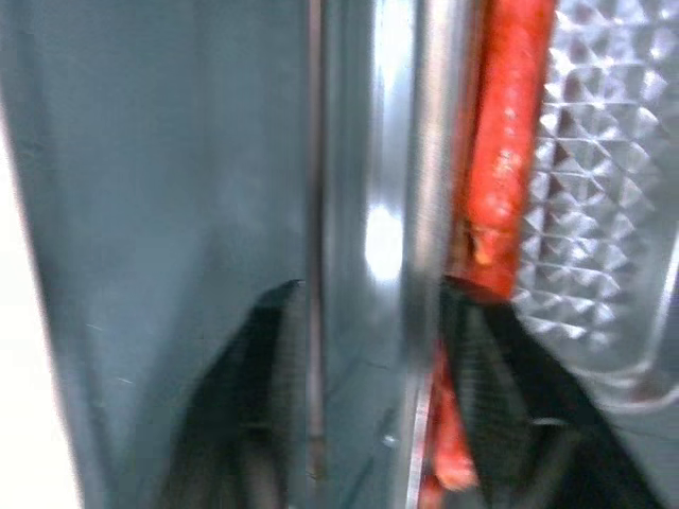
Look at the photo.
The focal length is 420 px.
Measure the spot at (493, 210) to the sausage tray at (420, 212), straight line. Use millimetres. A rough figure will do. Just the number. 22
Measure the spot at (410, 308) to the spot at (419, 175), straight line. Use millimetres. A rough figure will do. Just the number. 30
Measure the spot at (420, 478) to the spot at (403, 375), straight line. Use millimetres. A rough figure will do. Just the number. 29
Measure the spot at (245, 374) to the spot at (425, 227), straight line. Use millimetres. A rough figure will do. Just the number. 48
